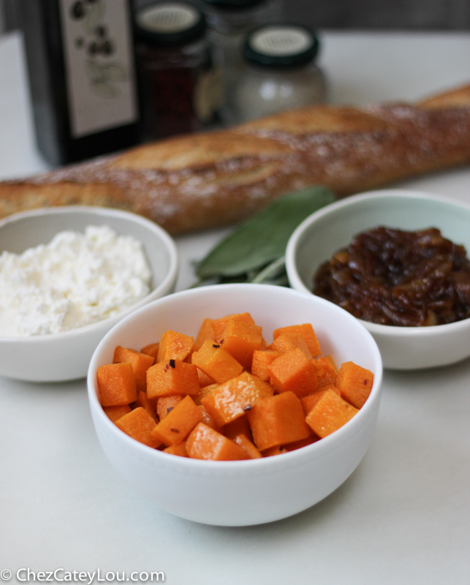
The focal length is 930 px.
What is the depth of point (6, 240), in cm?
51.7
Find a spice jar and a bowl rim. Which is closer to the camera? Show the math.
Spice jar: pixel (278, 72), depth ≈ 65.8 cm
Bowl rim: pixel (248, 463), depth ≈ 34.6 cm
Comparison: 34.6 < 65.8
Closer: bowl rim
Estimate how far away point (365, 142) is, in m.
0.62
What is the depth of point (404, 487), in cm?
40.6
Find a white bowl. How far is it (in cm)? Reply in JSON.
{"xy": [256, 475], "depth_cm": 34.7}
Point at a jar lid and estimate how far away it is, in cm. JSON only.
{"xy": [281, 45], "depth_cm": 66.5}
